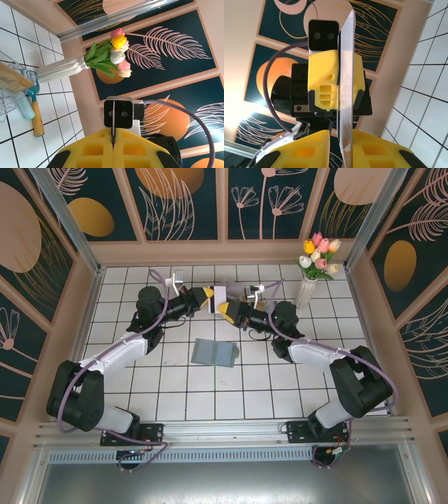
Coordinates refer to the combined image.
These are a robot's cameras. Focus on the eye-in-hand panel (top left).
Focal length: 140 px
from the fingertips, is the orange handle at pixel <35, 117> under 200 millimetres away no
